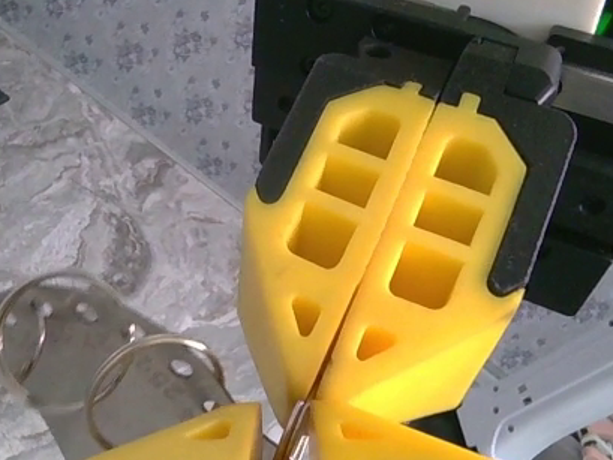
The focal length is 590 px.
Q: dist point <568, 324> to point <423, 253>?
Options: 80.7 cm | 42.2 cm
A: 80.7 cm
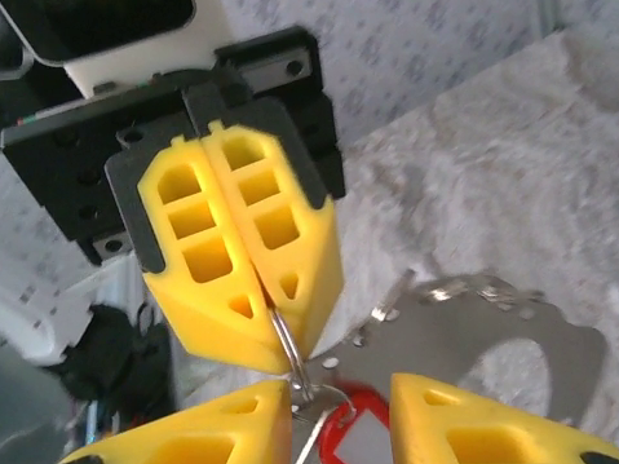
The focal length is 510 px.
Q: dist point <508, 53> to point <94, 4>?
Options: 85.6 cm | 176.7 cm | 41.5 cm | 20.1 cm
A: 85.6 cm
